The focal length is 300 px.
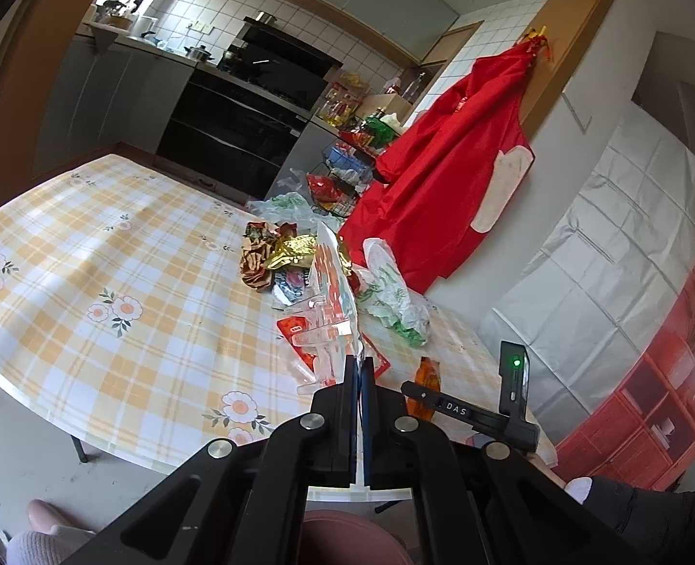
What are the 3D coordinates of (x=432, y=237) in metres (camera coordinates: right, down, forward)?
(0.230, -0.122, 0.776)

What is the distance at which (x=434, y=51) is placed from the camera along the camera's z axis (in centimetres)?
169.7

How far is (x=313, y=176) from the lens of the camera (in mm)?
1611

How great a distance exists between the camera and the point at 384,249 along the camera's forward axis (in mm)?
597

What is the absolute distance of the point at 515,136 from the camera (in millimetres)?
652

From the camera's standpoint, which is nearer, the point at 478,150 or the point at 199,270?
the point at 199,270

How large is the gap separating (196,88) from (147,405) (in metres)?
2.048

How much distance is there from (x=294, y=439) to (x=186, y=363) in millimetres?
258

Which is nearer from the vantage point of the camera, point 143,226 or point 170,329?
point 170,329

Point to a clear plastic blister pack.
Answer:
(332,299)

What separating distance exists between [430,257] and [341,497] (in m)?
0.675

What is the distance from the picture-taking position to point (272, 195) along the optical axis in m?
1.747

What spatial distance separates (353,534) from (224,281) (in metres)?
0.429

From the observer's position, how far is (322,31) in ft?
5.934

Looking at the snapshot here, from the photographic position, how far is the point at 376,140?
4.594 ft

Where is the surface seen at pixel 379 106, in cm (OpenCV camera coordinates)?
(20.1, -116.9, 171.6)

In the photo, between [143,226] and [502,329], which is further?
[502,329]

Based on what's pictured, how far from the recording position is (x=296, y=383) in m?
0.346

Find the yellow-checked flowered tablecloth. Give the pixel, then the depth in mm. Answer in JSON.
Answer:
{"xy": [117, 266], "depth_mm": 303}
